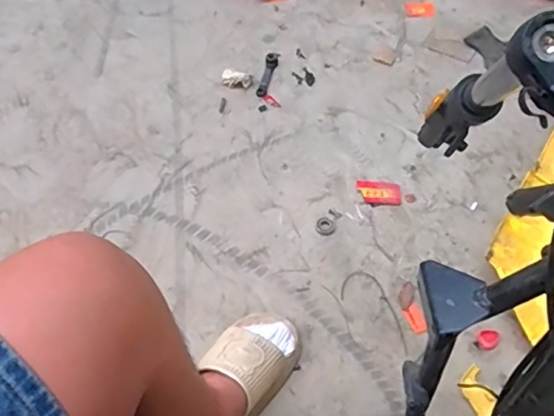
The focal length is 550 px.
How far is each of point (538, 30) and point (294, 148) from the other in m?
0.790

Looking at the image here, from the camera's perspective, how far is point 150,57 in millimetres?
1328

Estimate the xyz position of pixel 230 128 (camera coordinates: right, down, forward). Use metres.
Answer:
(-0.100, -0.171, 1.170)

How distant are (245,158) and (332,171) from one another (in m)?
0.179

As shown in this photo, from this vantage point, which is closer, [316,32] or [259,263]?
[259,263]

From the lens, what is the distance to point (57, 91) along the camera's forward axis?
122.9 centimetres

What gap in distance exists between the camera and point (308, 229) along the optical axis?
1008mm

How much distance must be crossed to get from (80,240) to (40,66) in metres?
1.063

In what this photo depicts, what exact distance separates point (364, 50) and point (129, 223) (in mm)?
716

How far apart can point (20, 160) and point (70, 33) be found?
431 millimetres

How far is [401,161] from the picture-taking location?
110.7cm

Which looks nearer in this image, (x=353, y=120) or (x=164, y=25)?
(x=353, y=120)

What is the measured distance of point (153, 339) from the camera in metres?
0.412

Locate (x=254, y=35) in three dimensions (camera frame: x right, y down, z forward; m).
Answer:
(-0.055, -0.431, 1.360)

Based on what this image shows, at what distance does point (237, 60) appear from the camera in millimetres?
1294

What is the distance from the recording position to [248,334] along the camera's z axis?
32.17 inches

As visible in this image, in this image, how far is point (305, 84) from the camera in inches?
49.06

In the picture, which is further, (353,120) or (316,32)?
(316,32)

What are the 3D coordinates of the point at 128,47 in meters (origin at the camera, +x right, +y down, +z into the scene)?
(-0.369, -0.400, 1.355)

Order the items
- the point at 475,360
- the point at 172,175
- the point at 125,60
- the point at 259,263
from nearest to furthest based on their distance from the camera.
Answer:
1. the point at 475,360
2. the point at 259,263
3. the point at 172,175
4. the point at 125,60

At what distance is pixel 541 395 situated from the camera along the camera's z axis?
440 mm

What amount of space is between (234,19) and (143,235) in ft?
2.239

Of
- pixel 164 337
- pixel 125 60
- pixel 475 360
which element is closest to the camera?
pixel 164 337
